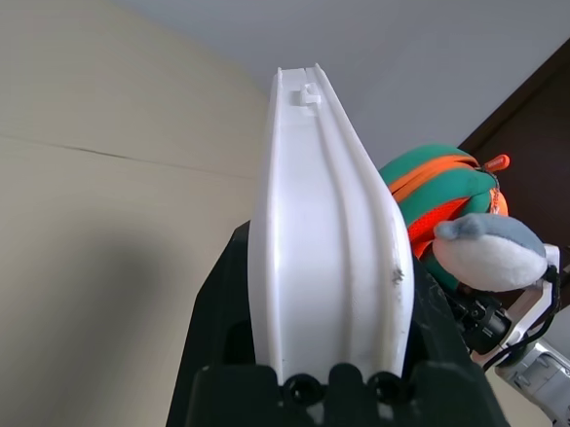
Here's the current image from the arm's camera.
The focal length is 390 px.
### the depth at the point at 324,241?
Roughly 0.081 m.

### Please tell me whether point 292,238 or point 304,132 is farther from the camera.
Looks like point 304,132.

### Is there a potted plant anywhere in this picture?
No, there's no plant.

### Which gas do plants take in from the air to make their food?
Carbon dioxide

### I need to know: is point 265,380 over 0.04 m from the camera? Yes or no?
Yes

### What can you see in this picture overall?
A long white plastic piece sits on a black device in front of a pale wall, with a green and orange item, a small grey and white plush and some metal equipment at the right.

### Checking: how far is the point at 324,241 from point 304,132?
Roughly 0.043 m.

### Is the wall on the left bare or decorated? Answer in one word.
Bare

